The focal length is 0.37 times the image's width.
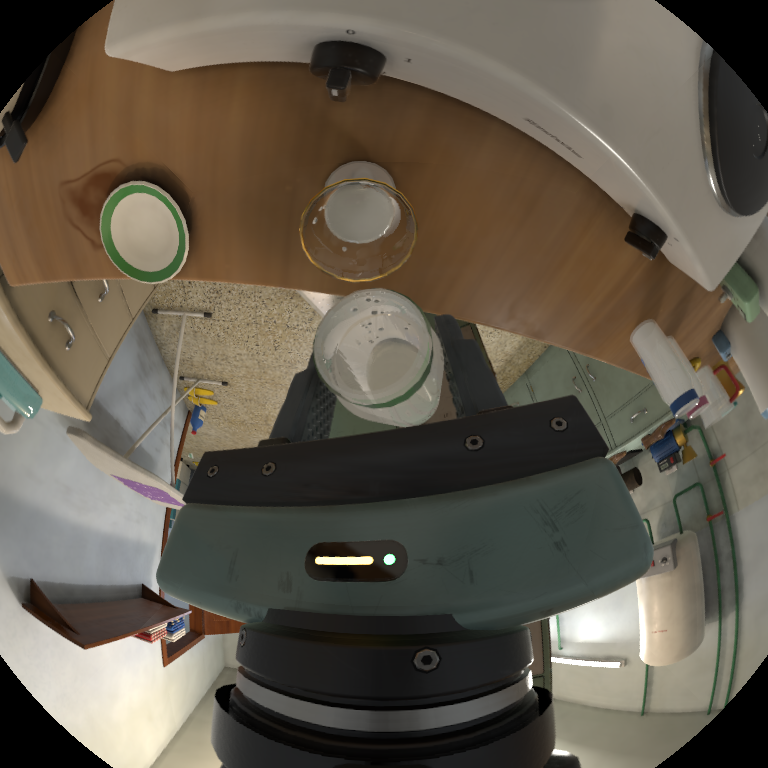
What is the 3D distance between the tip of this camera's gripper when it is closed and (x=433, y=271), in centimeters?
10.6

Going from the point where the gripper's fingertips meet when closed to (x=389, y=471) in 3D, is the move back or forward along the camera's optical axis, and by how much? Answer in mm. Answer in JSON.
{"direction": "back", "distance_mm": 93}

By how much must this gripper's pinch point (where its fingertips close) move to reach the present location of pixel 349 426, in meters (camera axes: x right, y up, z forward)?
(-0.103, -0.147, 0.670)

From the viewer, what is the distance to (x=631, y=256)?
7.46 inches

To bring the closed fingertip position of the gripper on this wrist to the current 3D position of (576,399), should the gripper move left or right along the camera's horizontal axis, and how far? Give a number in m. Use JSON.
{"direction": "right", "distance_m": 0.047}

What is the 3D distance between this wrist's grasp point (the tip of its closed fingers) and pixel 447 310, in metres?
0.128

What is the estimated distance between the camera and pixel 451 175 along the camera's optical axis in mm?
152

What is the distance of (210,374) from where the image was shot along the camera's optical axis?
165.7cm

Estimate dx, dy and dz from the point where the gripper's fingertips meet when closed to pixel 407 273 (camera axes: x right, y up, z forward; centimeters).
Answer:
(1.8, 6.8, 6.9)

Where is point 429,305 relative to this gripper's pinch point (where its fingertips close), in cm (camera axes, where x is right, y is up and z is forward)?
(4.0, 4.9, 9.8)

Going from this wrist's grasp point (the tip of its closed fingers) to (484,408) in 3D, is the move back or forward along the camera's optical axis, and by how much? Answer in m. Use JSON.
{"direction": "back", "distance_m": 0.069}

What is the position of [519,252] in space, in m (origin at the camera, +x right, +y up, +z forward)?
(0.114, 0.111, 0.202)

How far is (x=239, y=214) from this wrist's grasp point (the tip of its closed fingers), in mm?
146

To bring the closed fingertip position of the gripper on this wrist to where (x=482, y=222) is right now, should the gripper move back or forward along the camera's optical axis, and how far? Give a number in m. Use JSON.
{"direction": "forward", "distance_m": 0.030}

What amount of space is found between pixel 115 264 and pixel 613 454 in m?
1.763

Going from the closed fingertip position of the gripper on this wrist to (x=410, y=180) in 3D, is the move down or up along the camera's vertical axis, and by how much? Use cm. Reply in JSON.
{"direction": "up", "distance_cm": 11.4}

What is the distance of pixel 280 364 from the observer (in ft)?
5.374

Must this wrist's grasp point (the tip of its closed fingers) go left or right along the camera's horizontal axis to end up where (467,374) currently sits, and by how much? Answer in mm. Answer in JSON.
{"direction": "right", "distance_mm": 28}

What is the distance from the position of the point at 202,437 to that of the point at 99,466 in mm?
1895

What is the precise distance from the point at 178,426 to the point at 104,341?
1639 mm
